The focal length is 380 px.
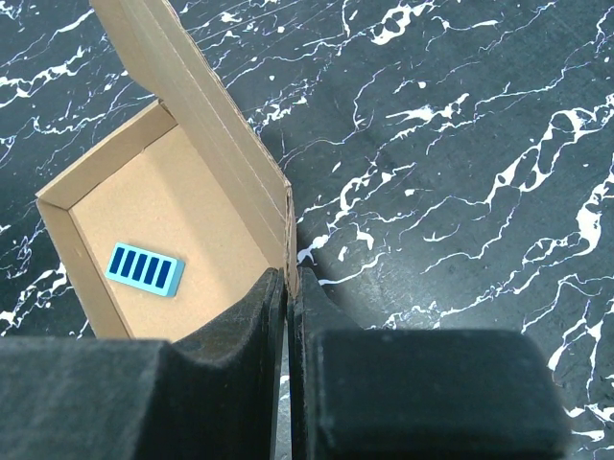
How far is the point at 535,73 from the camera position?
0.285 meters

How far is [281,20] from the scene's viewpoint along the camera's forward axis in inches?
13.27

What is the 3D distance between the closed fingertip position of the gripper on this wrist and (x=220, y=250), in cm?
15.8

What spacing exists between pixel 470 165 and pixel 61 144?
362mm

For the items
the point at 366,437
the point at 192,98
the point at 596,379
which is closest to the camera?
the point at 366,437

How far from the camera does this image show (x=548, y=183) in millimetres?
266

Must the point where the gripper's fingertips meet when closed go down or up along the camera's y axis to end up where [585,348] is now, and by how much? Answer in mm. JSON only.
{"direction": "down", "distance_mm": 57}

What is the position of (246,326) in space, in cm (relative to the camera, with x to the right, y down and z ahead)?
(-1.4, 2.1, 8.7)

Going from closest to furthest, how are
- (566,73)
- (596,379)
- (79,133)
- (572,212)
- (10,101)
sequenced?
(596,379)
(572,212)
(566,73)
(79,133)
(10,101)

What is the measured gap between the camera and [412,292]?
0.267 meters

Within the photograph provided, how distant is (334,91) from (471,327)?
210mm

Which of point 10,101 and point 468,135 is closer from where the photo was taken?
point 468,135

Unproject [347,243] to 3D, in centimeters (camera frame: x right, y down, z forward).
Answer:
(3.0, 0.8, 28.3)

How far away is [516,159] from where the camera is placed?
274mm

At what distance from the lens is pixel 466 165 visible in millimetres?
279

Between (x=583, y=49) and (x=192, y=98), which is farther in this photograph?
(x=583, y=49)

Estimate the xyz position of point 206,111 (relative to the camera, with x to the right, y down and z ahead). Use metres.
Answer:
(-0.048, -0.059, 0.181)

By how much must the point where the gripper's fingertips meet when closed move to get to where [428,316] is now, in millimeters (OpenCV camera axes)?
(92, 41, 112)

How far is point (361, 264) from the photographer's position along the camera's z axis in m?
0.278

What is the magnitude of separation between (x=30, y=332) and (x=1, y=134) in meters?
0.201

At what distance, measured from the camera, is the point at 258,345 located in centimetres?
8.7

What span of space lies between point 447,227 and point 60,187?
1.016ft

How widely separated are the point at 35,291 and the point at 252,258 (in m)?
0.200

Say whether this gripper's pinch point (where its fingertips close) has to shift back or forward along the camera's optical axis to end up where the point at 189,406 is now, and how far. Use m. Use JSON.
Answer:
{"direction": "back", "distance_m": 0.103}

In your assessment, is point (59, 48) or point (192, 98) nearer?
point (192, 98)

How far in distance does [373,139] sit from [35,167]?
0.313m

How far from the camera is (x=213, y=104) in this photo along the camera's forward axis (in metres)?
0.163
